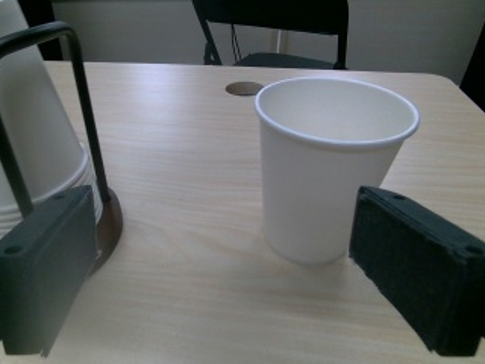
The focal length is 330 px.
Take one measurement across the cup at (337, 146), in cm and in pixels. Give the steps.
Physical span ≈ 10.3 cm
Endpoints: (337, 79), (337, 258)
Span in the image = 258 − 79 = 179 px
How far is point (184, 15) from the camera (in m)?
1.456
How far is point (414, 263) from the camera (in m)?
0.073
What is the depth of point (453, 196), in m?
0.237
